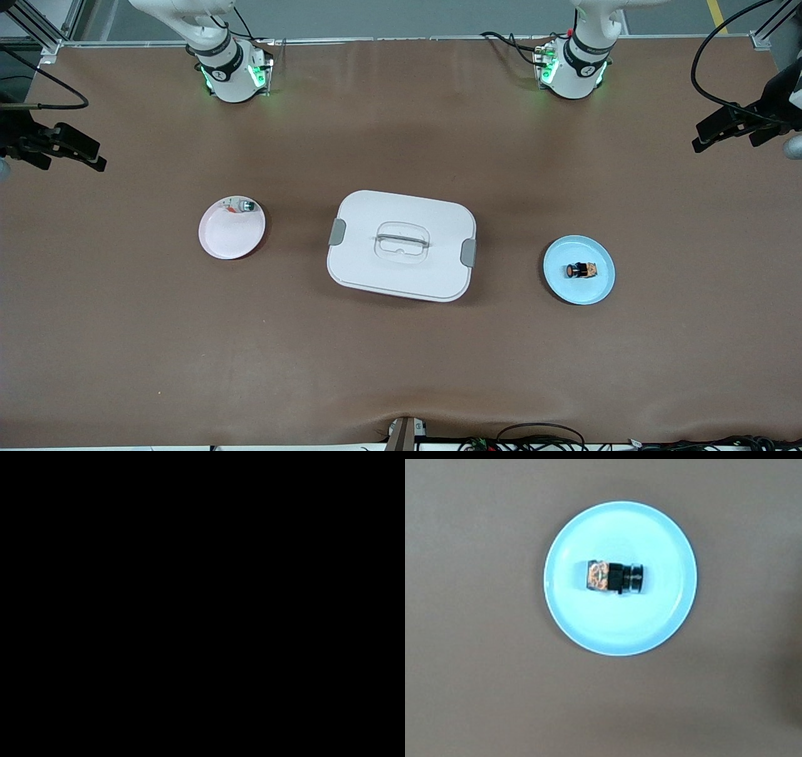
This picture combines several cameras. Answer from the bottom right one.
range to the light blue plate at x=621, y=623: 62 cm
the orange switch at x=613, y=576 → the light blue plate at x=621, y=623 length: 7 cm
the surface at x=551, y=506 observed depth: 61 cm
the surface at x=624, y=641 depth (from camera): 62 cm
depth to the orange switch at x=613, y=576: 59 cm
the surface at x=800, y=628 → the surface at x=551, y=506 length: 35 cm
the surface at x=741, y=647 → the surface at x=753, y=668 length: 3 cm
